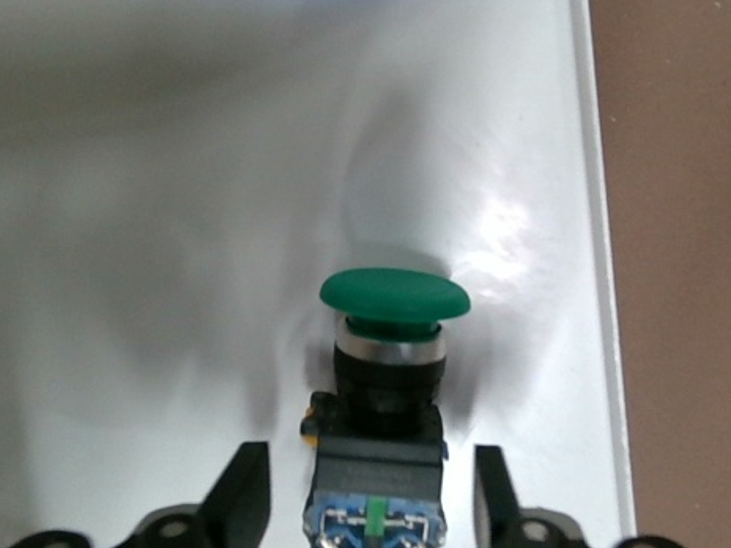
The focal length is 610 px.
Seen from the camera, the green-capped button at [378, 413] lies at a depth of 15.8 cm.
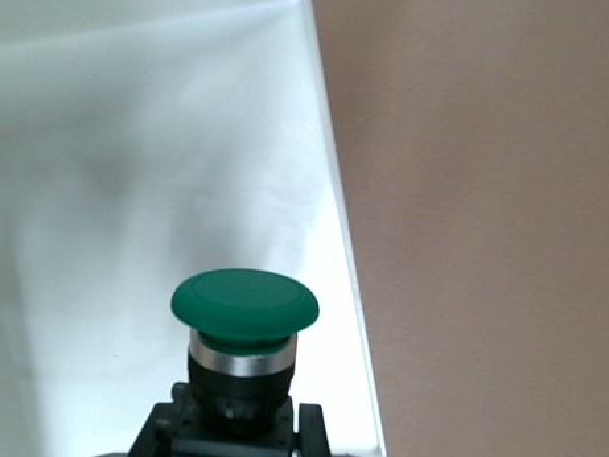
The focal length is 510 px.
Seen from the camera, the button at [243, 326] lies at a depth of 12.5 cm.
